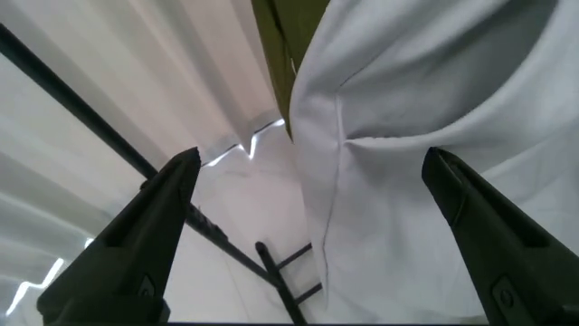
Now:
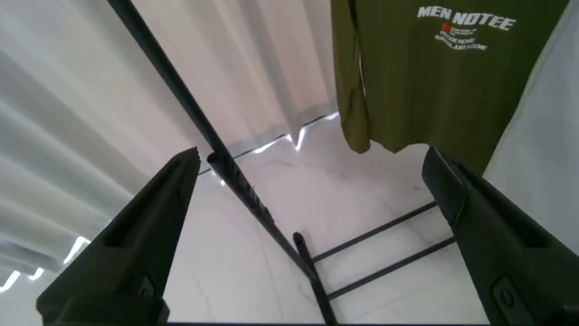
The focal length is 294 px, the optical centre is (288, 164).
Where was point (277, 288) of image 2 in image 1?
[245, 301]
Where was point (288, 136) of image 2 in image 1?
[239, 145]
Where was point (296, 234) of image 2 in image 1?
[258, 244]
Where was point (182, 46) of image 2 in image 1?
[112, 67]
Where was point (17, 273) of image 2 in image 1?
out of view
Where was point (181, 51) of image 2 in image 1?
[112, 71]
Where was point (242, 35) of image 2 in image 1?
[177, 50]
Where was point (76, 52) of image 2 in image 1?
out of view
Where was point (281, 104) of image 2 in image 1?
[228, 115]
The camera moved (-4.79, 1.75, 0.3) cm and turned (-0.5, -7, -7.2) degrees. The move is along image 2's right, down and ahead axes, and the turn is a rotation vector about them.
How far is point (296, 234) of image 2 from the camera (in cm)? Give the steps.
Same point in image 1: (258, 244)
Lens distortion: small
Corrected for the turn = (258, 244) rotated by (0.5, 7, 7.2) degrees = (284, 239)
Shift in x = 284 − 296 = -12 px
Pixels from centre = 284 − 288 = -4 px
Depth = (focal length × move right − pixels from centre × move ahead) ÷ shift = (294 × (-4.79) − (-4) × 0.3) ÷ (-12) = (-1408.26 − (-1.2)) ÷ (-12) = -1407.06 ÷ (-12) = 117.3 cm
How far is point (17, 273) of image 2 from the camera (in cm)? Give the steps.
Same point in image 1: out of view, so can't triangulate
Depth by eye ≈ 146.8 cm
